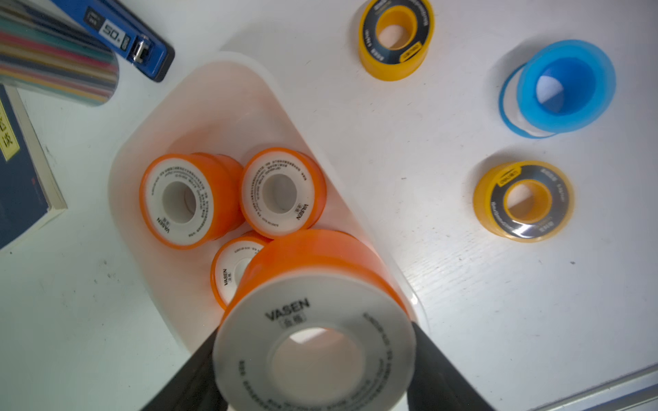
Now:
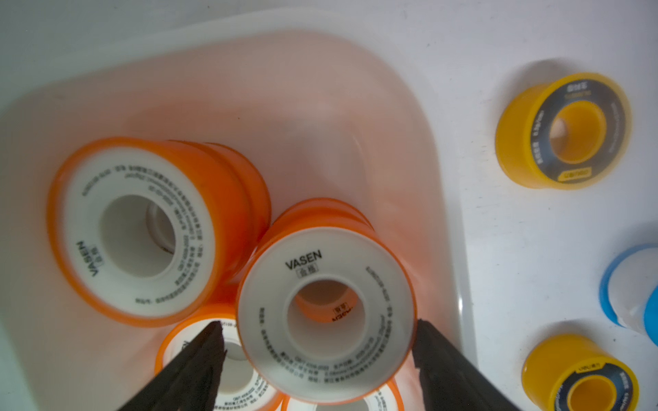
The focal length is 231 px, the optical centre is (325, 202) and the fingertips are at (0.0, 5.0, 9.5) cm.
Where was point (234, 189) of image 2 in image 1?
[215, 165]
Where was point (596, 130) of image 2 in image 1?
[409, 19]
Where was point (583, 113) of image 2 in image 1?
[396, 14]
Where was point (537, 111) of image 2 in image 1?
[362, 31]
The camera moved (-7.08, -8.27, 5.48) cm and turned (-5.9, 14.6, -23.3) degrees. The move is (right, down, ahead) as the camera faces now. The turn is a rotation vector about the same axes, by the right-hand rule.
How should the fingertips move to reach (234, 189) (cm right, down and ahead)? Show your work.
In image 1: (215, 165)
Lens distortion: small
Without the rotation = (215, 165) rotated by (5.9, -14.6, 23.3) degrees = (163, 69)
Disparity in y = 69 - 189 = -120 px
Pixels from centre = 69 - 202 = -133 px
Depth = (focal length * move down - pixels from centre * move ahead) / disparity = (231 * (-8.27) - (-133) * 5.48) / (-120) = (-1910.37 - (-728.84)) / (-120) = -1181.53 / (-120) = 9.8 cm
Right of the camera = (x - centre x) * depth / focal length = (234 - 325) * 9.8 / 231 = -3.9 cm
Down from the camera = (y - centre y) * depth / focal length = (189 - 202) * 9.8 / 231 = -0.6 cm
Offset = (right, down, depth) - fingertips = (-3.9, -0.6, 9.8) - (0.0, 5.0, 9.5) = (-3.9, -5.6, 0.3) cm
If I closed now, would that point be between the fingertips? no
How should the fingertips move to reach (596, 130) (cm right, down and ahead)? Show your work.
In image 1: (409, 19)
Lens distortion: small
Without the rotation = (409, 19) rotated by (5.9, -14.6, 23.3) degrees = (420, 35)
Disparity in x = 420 - 596 = -176 px
Pixels from centre = 420 - 325 = 95 px
Depth = (focal length * move right - pixels from centre * move ahead) / disparity = (231 * (-7.08) - 95 * 5.48) / (-176) = (-1635.48 - 520.6) / (-176) = -2156.08 / (-176) = 12.3 cm
Right of the camera: about 14.5 cm
Down from the camera: about -3.6 cm
Offset = (right, down, depth) - fingertips = (14.5, -3.6, 12.3) - (0.0, 5.0, 9.5) = (14.5, -8.6, 2.8) cm
If I closed now, would that point be between the fingertips? no
